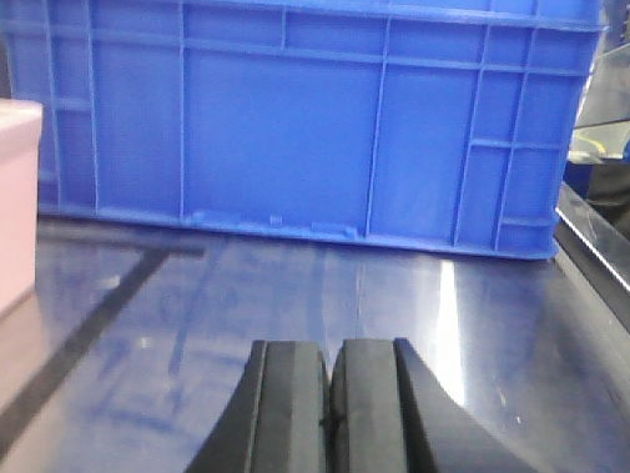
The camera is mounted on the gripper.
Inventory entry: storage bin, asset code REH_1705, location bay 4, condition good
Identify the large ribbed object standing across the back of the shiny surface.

It is a blue plastic bin or crate.

Is it the case that the point at x=306, y=303 lies farther from the camera than the spot at pixel x=86, y=84?

no

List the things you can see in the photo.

A large blue plastic bin, part of a pink object at the left, a shiny metallic surface, some clear material at the upper right and dark gripper fingers.

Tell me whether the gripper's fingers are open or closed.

The gripper's fingers are closed or very nearly closed.

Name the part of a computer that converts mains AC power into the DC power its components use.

The power supply unit

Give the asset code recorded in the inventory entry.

REH_1705

